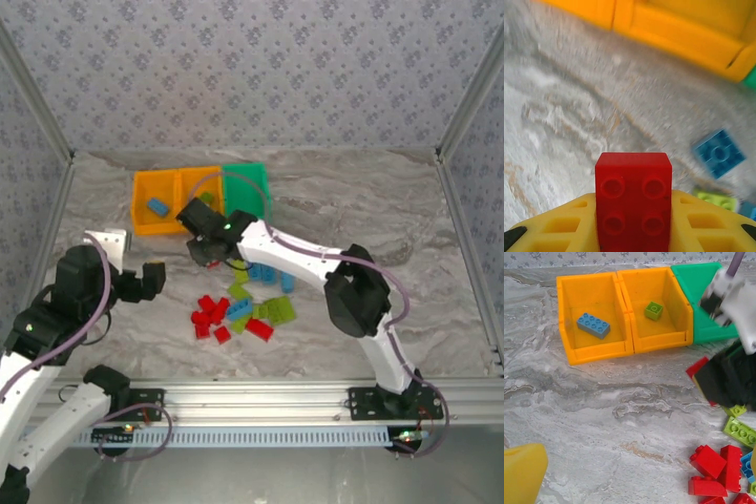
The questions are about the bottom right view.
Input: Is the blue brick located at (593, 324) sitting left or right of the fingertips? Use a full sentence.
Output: With respect to the fingers, the blue brick located at (593, 324) is located on the left.
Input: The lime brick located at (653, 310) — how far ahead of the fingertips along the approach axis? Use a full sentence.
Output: Along the gripper's pointing direction, the lime brick located at (653, 310) lies ahead of the fingertips by 0.407m.
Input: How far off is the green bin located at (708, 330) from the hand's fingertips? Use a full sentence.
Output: The gap between the jaw tips and the green bin located at (708, 330) is about 0.365m.
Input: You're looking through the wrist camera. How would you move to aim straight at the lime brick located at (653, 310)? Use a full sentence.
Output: Depth aside, aligning with the lime brick located at (653, 310) needs a move of 0.012m right and 0.011m up.
